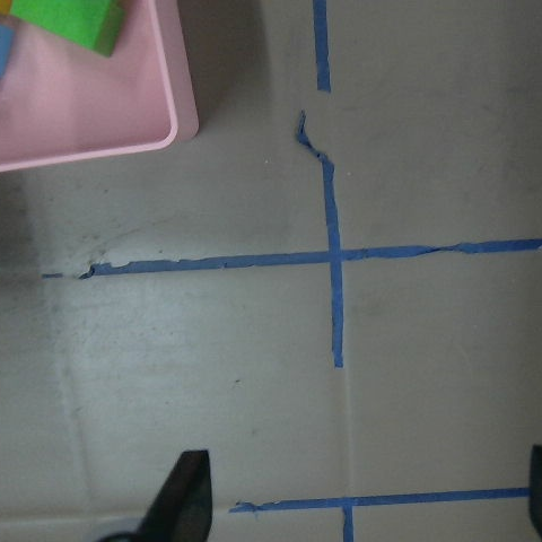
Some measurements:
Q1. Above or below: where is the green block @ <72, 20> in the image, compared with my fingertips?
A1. In the image, the green block @ <72, 20> is above the fingertips.

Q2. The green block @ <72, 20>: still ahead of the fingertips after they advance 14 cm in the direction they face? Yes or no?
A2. Yes

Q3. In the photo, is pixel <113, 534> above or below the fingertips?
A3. Pixel <113, 534> appears below the fingertips in the photo.

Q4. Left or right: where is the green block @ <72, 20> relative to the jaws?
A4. Left, I think.

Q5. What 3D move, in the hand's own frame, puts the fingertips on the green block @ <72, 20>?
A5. Move the gripper 19.5 cm to the left, 21.1 cm up and 23.7 cm forward.

